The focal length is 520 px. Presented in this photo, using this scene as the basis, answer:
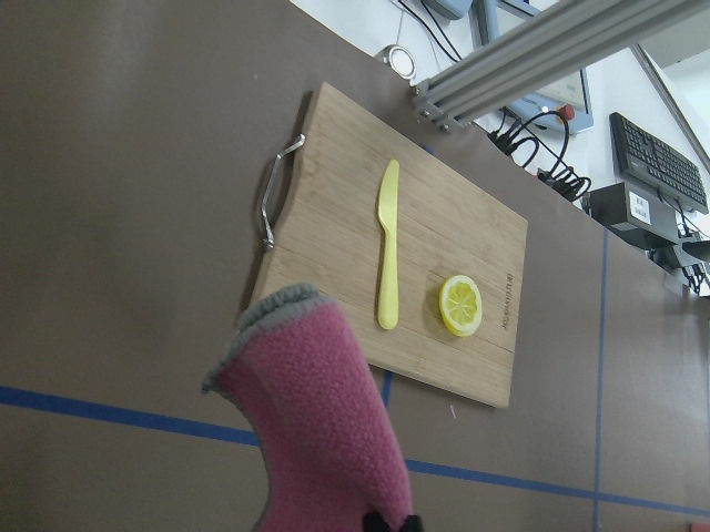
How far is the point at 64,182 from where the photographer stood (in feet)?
1.151

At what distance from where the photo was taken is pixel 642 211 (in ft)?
3.291

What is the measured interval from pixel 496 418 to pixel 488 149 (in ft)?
1.075

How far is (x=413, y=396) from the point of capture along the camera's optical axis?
0.514 m

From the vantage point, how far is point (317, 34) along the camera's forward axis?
51.0 centimetres

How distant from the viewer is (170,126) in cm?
40.3

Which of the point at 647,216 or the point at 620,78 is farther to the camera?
the point at 620,78

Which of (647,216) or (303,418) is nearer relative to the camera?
(303,418)

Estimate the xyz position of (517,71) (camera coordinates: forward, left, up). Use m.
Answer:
(0.495, -0.155, 0.190)

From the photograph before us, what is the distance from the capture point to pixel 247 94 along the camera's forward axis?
451 millimetres

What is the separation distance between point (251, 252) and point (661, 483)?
2.491 ft

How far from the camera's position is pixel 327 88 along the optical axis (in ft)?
1.595

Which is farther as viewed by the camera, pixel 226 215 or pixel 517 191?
pixel 517 191

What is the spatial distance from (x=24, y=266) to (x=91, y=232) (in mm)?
46

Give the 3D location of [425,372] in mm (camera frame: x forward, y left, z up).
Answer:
(507, -69, -102)

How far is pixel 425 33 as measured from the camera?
781 millimetres

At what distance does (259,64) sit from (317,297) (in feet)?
1.109

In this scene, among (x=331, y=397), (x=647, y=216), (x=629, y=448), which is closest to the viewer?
(x=331, y=397)

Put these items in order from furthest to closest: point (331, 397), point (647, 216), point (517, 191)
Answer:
point (647, 216) → point (517, 191) → point (331, 397)

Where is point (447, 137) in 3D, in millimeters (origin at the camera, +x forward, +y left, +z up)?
(603, -108, 153)

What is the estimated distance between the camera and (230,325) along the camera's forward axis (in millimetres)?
407

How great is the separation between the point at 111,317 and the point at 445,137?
41.1 cm
